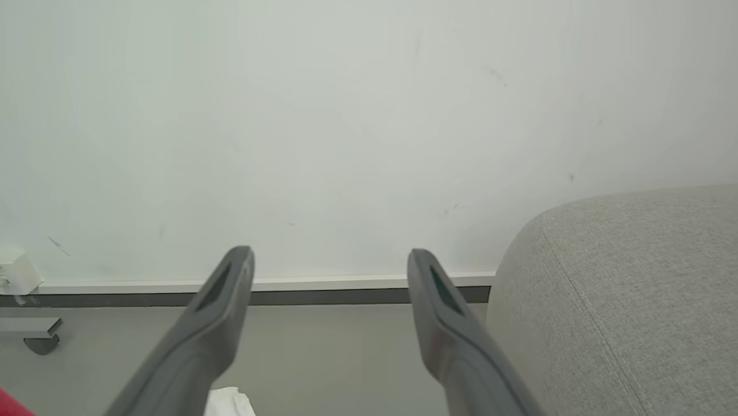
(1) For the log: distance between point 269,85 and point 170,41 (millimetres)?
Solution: about 167 millimetres
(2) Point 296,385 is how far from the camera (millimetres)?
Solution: about 642 millimetres
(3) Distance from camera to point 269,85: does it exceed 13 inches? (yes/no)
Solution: yes
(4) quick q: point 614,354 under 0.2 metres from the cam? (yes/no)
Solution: no
